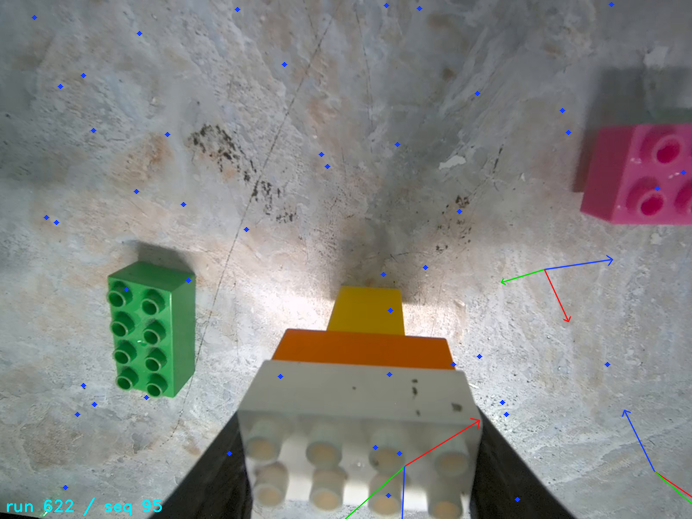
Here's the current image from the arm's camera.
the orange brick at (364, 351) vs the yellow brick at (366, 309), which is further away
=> the yellow brick
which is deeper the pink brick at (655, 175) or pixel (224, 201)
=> pixel (224, 201)
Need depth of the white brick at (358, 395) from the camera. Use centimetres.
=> 8.2 cm
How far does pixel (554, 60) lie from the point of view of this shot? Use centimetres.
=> 11.1 cm
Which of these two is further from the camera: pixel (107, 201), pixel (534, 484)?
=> pixel (107, 201)
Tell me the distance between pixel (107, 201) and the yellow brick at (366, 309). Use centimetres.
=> 13.8 cm
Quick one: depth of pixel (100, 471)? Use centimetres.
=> 22.3 cm
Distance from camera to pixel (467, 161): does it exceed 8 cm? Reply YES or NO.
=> YES
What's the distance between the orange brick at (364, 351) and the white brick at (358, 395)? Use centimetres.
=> 2.1 cm
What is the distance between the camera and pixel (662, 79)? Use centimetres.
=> 11.0 cm
